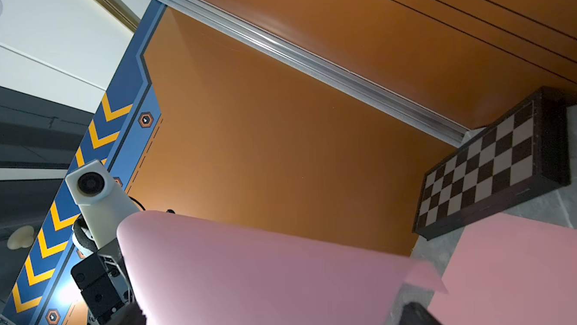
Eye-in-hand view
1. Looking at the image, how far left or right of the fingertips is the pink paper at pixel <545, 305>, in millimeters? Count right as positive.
322
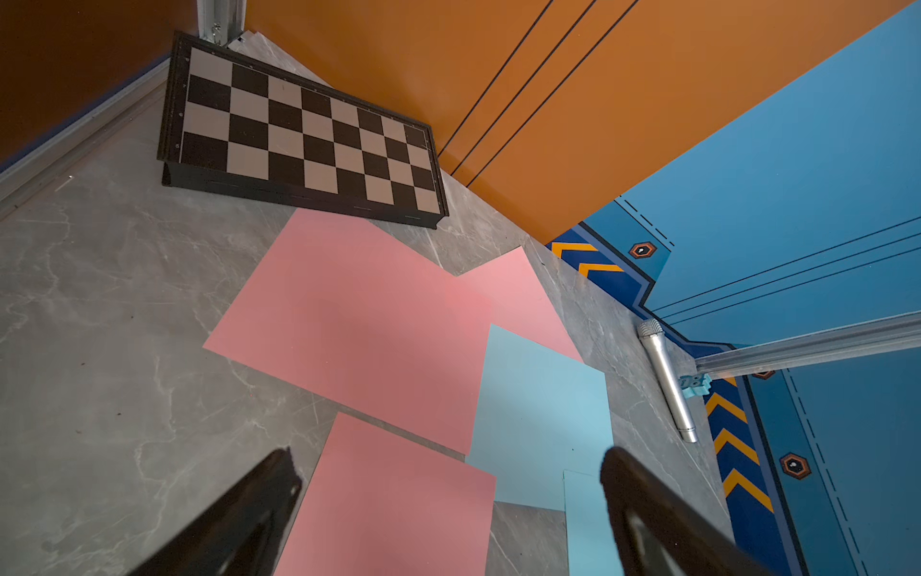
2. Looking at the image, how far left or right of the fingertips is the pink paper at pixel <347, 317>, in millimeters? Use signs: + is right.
-117
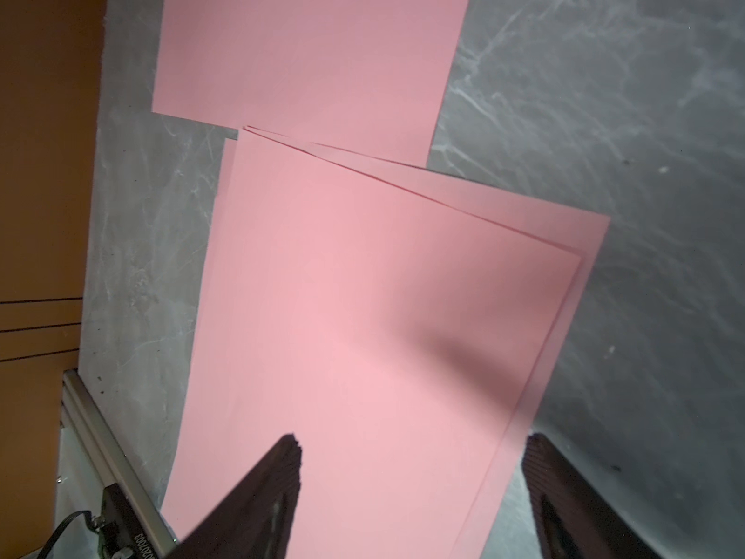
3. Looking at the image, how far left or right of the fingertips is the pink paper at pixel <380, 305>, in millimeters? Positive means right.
-16
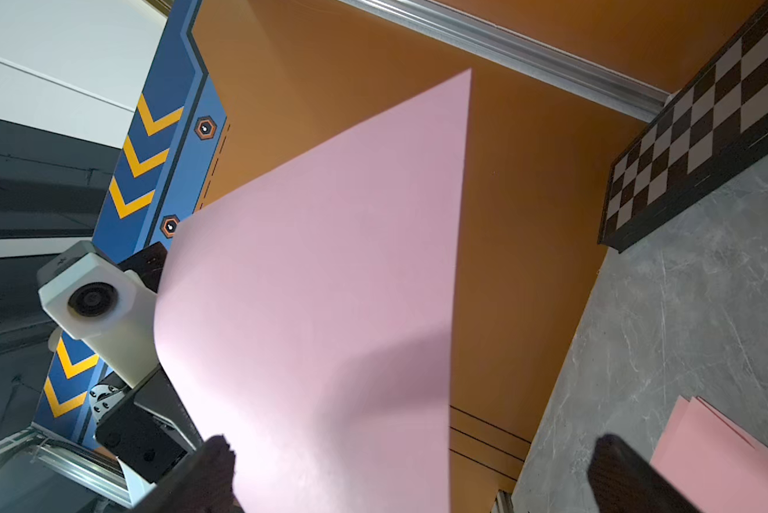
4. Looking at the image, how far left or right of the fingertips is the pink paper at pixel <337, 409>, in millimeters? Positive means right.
-23
